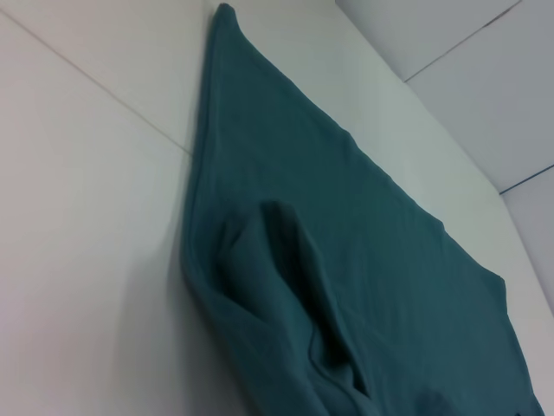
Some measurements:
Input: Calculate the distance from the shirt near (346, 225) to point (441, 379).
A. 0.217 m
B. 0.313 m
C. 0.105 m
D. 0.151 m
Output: D.
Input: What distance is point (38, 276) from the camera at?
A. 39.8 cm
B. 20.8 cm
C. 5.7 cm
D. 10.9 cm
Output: B.
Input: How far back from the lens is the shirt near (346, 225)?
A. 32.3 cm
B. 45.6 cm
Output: B.
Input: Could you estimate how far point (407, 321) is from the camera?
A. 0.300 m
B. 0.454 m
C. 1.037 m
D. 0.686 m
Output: B.
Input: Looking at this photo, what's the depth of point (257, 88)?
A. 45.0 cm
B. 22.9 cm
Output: A.
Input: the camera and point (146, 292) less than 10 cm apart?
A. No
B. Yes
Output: A.
